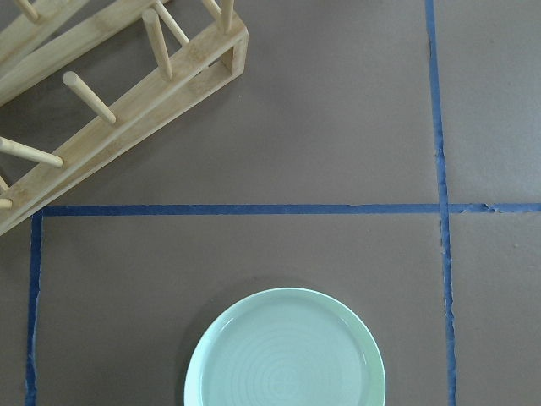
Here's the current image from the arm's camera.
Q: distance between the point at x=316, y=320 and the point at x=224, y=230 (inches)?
Close to 4.9 in.
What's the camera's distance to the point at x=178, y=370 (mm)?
369 mm, roughly.
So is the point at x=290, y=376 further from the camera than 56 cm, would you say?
no
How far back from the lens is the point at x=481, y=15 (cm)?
It's 44.2 cm away.
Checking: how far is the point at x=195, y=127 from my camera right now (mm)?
Its depth is about 387 mm.
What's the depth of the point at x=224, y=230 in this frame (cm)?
It's about 38.3 cm away.
